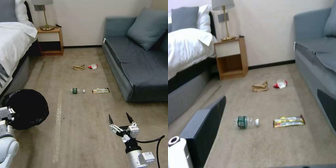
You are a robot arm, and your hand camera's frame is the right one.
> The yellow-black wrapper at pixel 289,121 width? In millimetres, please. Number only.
57
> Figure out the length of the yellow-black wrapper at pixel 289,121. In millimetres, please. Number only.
206
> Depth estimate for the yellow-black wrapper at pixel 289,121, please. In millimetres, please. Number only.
784
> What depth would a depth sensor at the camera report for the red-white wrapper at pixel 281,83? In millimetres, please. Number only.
1263
